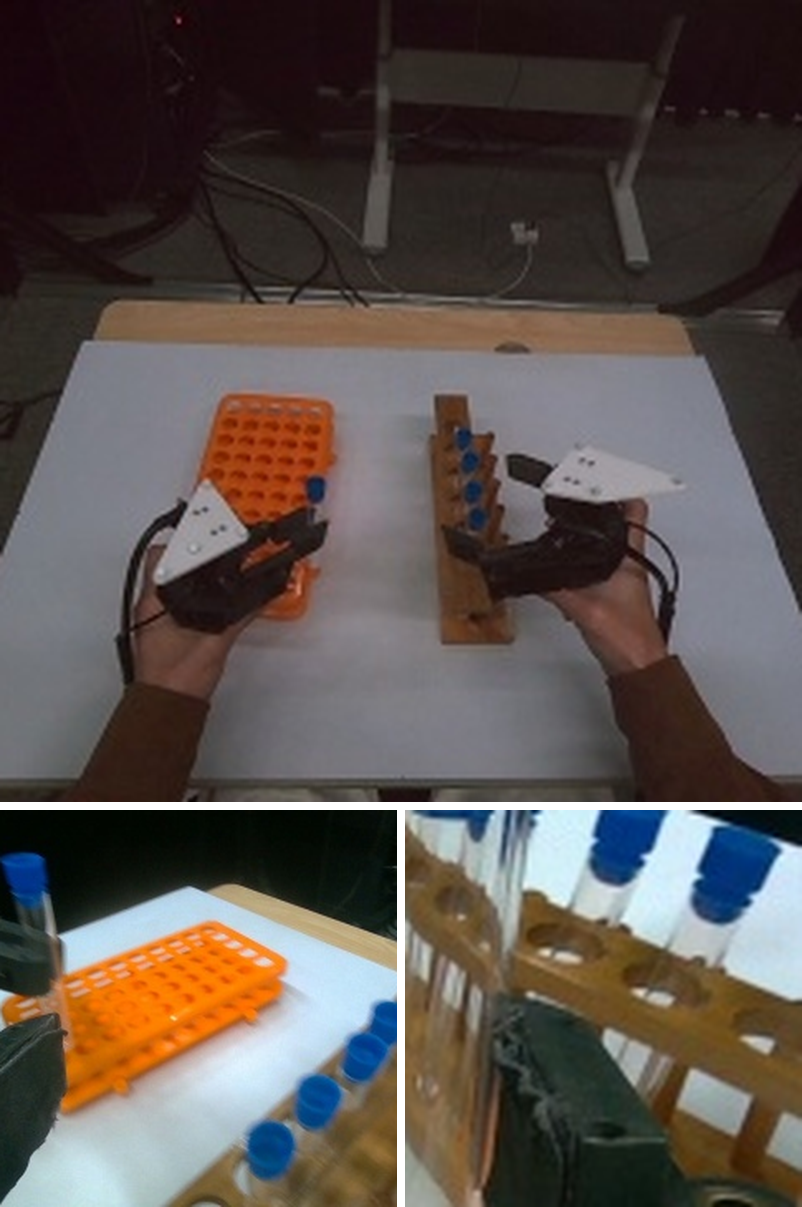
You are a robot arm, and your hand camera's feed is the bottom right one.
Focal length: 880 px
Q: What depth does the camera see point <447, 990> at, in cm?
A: roughly 7.9 cm
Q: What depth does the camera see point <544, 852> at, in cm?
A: roughly 50.7 cm
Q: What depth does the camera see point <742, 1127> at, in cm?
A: roughly 29.3 cm
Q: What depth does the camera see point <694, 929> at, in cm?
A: roughly 23.4 cm
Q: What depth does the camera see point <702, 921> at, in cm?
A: roughly 23.2 cm
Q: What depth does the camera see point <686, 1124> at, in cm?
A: roughly 31.0 cm
